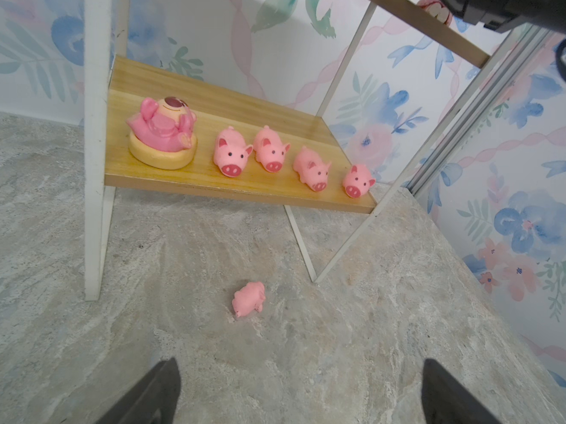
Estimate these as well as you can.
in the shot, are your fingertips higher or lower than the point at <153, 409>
higher
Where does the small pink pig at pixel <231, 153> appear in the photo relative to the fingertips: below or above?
above
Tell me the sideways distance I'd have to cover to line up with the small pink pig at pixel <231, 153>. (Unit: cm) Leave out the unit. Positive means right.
-5.9
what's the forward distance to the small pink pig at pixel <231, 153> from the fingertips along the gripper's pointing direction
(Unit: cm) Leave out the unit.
18.7
